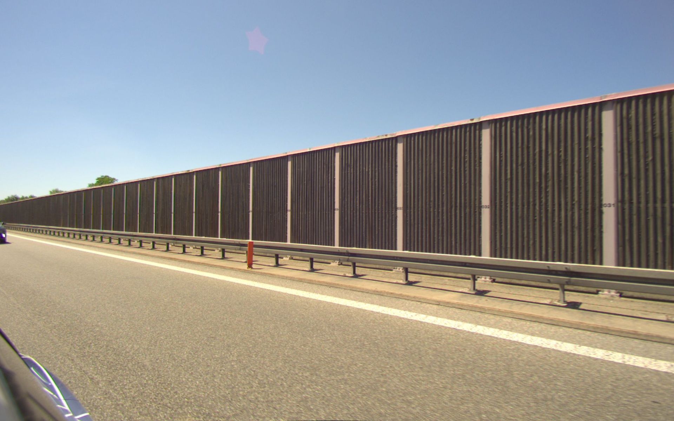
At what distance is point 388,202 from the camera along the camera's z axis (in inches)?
343

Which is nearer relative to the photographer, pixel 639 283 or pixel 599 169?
pixel 639 283

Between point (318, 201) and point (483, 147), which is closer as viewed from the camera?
point (483, 147)

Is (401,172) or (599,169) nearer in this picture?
(599,169)

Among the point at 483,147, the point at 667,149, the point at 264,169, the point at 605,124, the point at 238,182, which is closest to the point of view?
the point at 667,149

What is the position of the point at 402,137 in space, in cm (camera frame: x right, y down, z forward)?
(171, -169, 846)

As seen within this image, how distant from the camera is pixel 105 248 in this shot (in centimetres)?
1606

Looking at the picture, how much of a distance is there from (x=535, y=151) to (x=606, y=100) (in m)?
1.30

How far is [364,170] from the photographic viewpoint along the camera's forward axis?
920 cm

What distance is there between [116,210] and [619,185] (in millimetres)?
23332

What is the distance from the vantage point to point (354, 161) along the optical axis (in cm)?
940

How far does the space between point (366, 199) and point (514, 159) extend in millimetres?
3530

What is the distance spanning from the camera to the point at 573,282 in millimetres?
4926

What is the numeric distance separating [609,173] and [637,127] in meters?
0.80

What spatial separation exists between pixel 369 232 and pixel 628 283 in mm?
5286

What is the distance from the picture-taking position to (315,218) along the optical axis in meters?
10.3

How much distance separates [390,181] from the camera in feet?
28.6

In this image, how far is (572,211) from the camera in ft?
20.4

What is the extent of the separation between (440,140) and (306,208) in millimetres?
4445

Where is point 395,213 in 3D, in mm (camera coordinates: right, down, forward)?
(1555, 93, 8572)

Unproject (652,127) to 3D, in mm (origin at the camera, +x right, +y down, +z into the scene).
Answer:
(5099, -1258, 5571)

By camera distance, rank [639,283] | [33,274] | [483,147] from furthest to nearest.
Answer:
1. [33,274]
2. [483,147]
3. [639,283]

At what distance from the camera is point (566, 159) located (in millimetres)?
6310
